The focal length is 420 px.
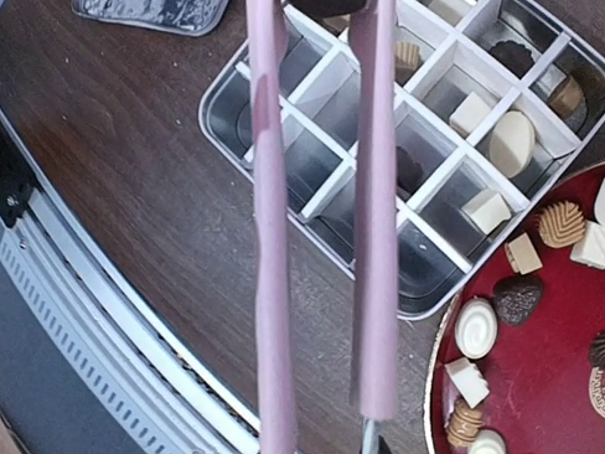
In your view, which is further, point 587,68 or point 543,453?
point 543,453

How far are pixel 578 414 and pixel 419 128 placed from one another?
0.226m

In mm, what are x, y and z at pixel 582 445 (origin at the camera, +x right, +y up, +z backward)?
(198, -157, -225)

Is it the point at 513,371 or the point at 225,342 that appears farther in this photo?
the point at 225,342

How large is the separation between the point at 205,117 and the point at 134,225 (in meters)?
0.134

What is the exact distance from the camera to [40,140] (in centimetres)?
36.9

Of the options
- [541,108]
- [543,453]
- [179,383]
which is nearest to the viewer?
[541,108]

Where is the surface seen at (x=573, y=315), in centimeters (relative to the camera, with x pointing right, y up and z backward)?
(17.4, -5.7, -22.8)

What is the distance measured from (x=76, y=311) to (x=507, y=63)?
0.404 m

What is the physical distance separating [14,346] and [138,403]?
0.646 ft

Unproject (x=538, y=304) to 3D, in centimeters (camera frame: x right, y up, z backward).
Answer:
(15.0, -4.9, -23.5)

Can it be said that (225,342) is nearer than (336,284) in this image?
No

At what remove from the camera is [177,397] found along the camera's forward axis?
330 millimetres

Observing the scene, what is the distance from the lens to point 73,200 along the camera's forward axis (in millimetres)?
355

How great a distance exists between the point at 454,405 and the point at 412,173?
0.157m

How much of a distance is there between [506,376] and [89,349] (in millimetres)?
355

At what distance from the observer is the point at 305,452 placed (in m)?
0.295

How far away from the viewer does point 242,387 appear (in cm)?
30.8

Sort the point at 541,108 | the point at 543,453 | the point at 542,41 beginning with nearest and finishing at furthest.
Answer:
the point at 541,108
the point at 542,41
the point at 543,453

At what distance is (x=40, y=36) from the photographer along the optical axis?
1.210 ft

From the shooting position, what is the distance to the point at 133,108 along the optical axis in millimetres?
327

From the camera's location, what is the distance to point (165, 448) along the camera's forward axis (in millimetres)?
334

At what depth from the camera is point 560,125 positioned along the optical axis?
18.4 centimetres
